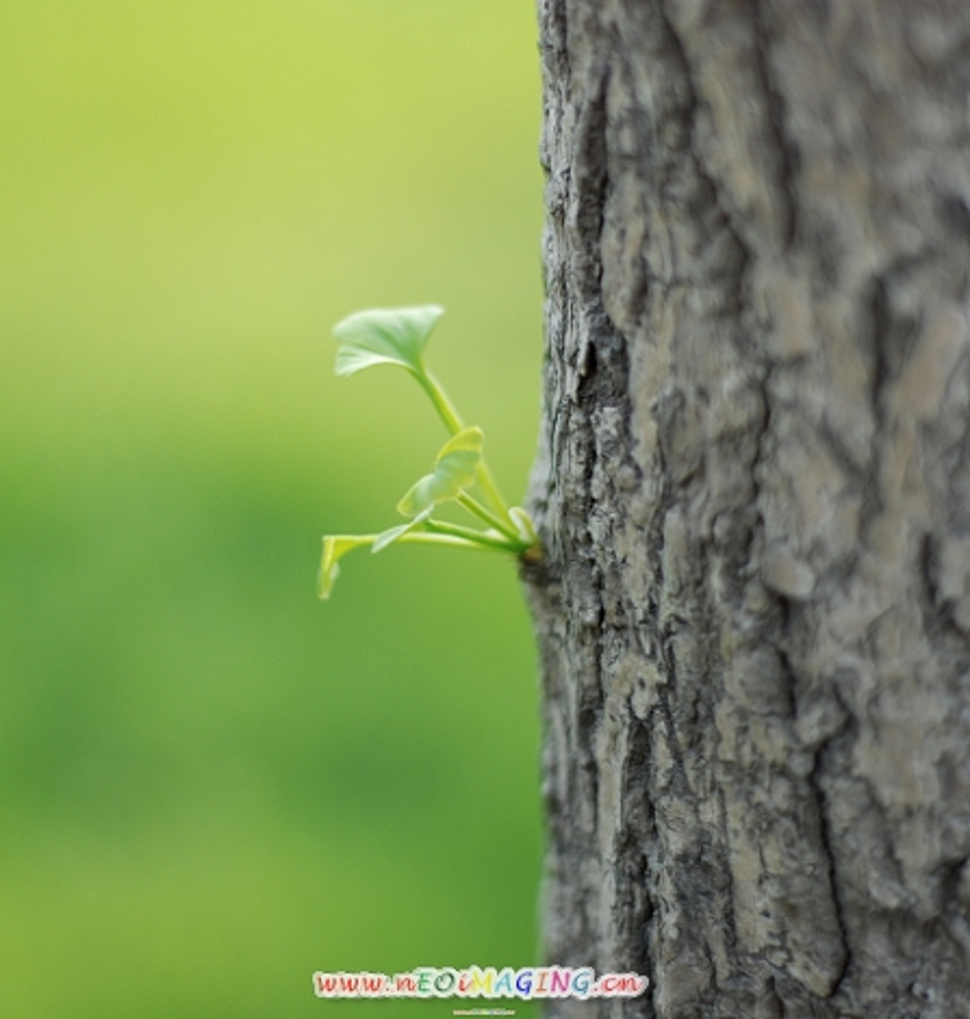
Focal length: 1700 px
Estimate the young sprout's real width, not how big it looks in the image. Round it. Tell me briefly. Best guess: 0.05 m.
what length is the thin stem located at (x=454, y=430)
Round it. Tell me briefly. About 0.04 m, I think.
